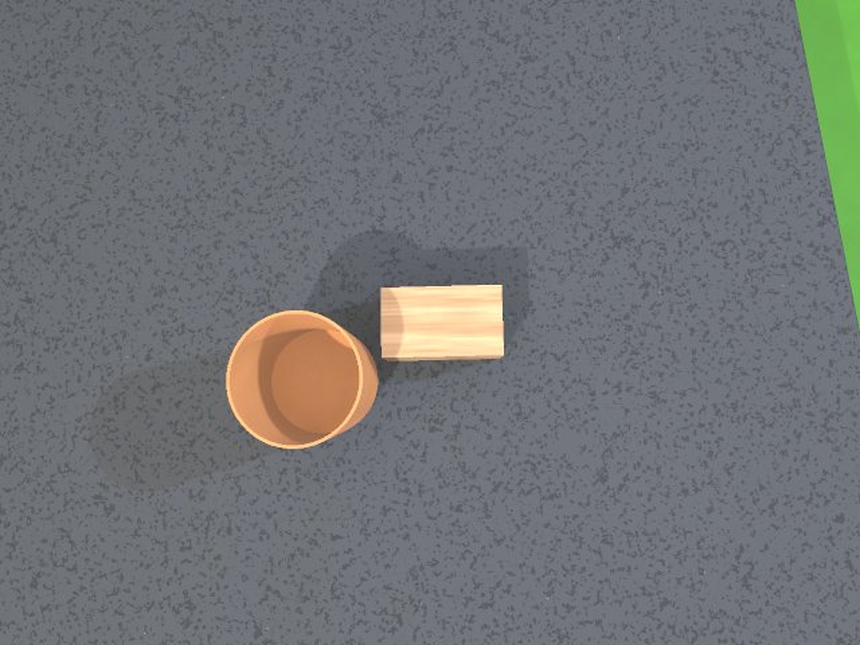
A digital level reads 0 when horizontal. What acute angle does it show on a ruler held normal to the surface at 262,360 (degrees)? 1
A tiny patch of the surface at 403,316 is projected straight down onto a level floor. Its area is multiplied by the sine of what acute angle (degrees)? 90
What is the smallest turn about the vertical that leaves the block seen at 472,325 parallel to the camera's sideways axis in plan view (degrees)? 1
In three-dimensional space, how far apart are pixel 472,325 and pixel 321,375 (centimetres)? 10
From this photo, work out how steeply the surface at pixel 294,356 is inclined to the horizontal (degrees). 0
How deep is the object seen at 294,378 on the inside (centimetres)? 7
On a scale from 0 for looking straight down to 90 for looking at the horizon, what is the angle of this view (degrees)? 7
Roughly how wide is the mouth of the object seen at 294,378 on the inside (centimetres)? 6
